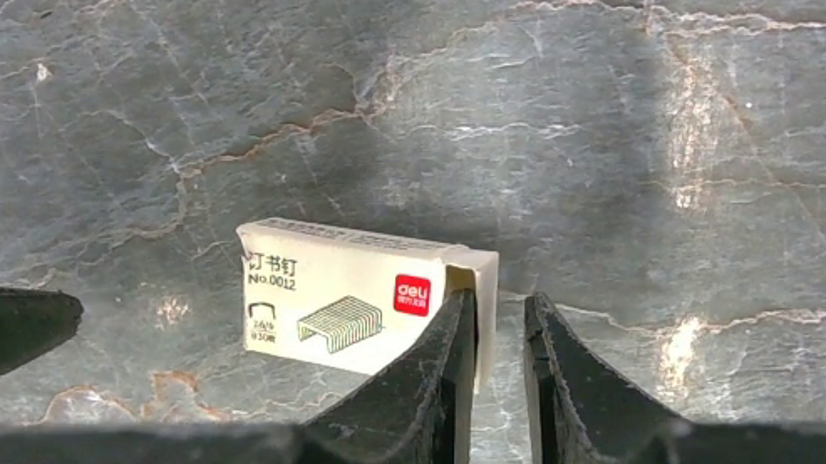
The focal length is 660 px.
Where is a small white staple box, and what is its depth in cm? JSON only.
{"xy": [339, 297], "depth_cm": 15.5}
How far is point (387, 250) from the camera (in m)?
0.154
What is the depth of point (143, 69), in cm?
16.1
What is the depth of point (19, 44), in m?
0.163
